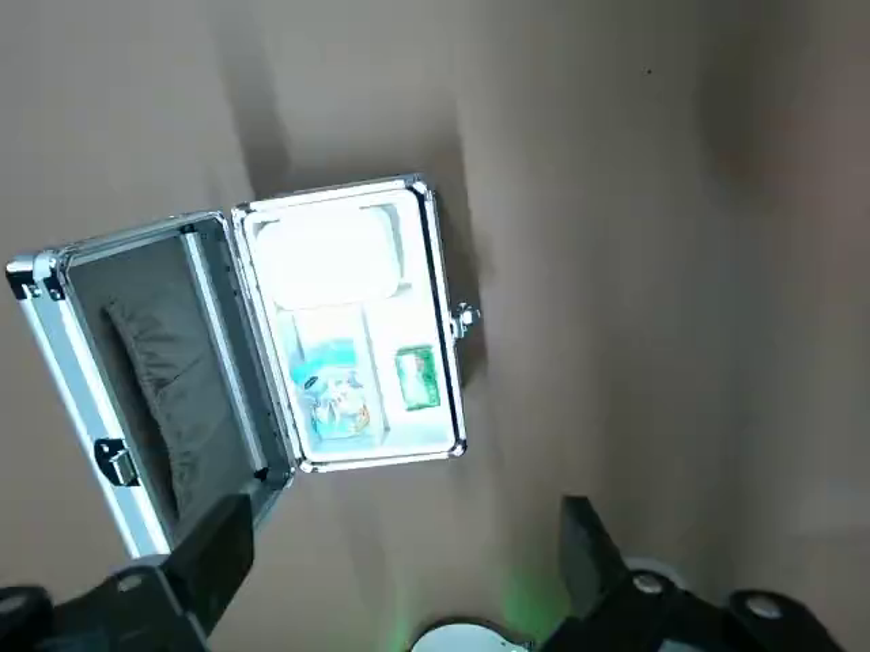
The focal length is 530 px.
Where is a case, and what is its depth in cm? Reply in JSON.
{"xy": [239, 349], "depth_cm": 45.9}
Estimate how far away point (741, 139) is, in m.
0.511
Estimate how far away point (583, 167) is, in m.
0.523
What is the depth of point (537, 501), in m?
0.656
